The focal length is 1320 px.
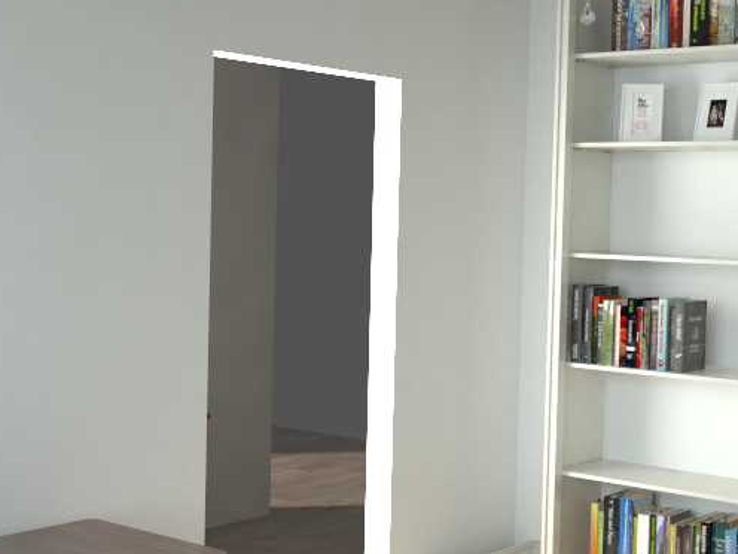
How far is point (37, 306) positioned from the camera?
363 cm

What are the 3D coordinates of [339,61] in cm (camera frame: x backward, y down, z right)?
(-449, -73, -10)

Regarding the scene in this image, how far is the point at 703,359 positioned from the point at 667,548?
0.70 m

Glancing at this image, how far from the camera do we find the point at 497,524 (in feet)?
17.5

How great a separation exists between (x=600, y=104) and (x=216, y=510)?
9.06 feet

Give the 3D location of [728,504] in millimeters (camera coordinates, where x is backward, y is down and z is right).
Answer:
(-4823, 842, 1333)

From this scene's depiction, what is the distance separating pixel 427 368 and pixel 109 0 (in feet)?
6.18

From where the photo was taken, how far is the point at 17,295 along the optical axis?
11.7 ft

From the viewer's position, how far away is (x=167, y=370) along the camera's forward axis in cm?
398

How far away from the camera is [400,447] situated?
485 cm

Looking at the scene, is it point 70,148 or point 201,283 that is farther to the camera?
point 201,283

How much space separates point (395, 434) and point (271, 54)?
1.46 metres

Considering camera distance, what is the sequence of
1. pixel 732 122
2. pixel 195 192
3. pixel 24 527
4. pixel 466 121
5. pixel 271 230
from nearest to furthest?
pixel 24 527
pixel 195 192
pixel 732 122
pixel 466 121
pixel 271 230

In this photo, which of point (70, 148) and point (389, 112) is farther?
point (389, 112)

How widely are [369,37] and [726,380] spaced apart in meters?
1.71

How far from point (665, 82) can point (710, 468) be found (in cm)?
146

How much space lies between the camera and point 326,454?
27.3 ft

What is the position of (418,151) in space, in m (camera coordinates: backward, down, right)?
(-4.84, -0.46, 0.18)

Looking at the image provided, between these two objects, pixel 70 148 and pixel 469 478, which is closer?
pixel 70 148

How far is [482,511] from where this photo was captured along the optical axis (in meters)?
5.26

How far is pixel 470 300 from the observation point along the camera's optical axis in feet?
16.8

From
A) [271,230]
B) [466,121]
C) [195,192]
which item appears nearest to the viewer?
[195,192]

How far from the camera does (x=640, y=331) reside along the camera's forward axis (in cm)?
473
